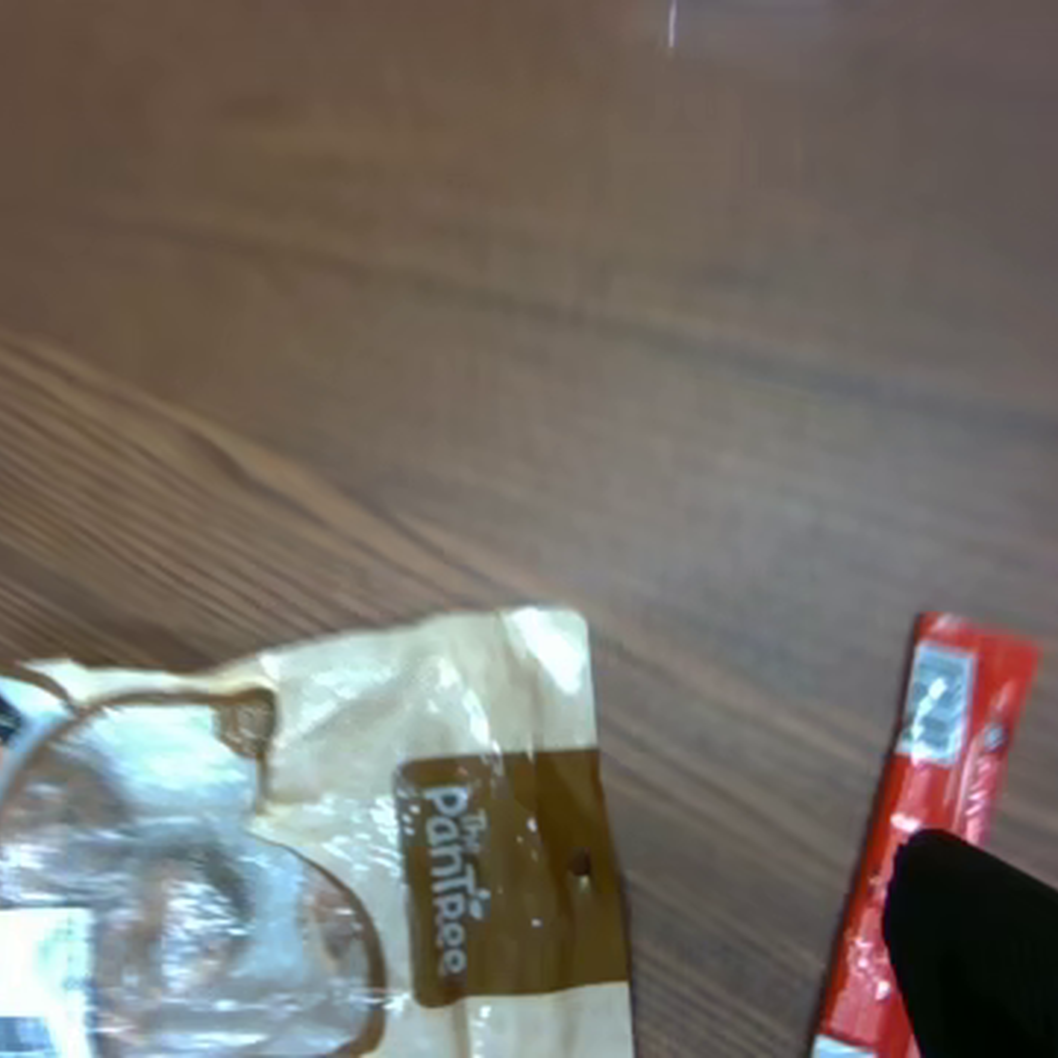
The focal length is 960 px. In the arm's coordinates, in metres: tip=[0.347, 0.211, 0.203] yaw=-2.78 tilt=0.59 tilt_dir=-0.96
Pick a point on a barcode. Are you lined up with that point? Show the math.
Barcode: at (944, 665)
Where the gripper would land: (545, 731)
Offset right in the image ≈ 0.117 m
Offset up in the image ≈ 0.021 m
Image right, in the arm's axes = (cos(yaw), sin(yaw)) = (cos(-2.78), sin(-2.78)) = (-0.935, -0.354)
Image up, in the arm's axes = (-sin(yaw), cos(yaw)) = (0.354, -0.935)
Move = offset right × image right + offset up × image up = 0.117 × (-0.935, -0.354) + 0.021 × (0.354, -0.935) = (-0.102, -0.061) m
New position = tip + move = (0.347, 0.211) + (-0.102, -0.061) = (0.245, 0.150) m
Distance to move = √((-0.102)² + (-0.061)²) = 0.119 m
Lined up (within 0.02 m)? 0.119 ≥ 0.02, so no
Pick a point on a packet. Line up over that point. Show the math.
Packet: at (304, 871)
Where the gripper would land: (545, 731)
Offset right in the image ≈ -0.072 m
Offset up in the image ≈ -0.042 m
Image right, in the arm's axes = (cos(yaw), sin(yaw)) = (cos(-2.78), sin(-2.78)) = (-0.935, -0.354)
Image up, in the arm's axes = (-sin(yaw), cos(yaw)) = (0.354, -0.935)
Move = offset right × image right + offset up × image up = -0.072 × (-0.935, -0.354) + (-0.042) × (0.354, -0.935) = (0.052, 0.065) m
New position = tip + move = (0.347, 0.211) + (0.052, 0.065) = (0.399, 0.276) m
Distance to move = √(0.052² + 0.065²) = 0.083 m
Lined up before moving (within 0.02 m)? 0.083 ≥ 0.02, so no
